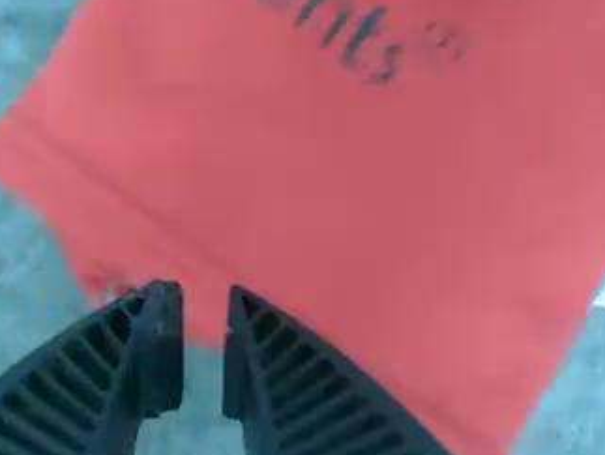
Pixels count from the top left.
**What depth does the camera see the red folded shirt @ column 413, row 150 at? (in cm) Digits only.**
21.0

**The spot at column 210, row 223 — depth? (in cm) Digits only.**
20.1

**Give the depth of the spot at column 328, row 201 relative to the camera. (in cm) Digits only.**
20.6

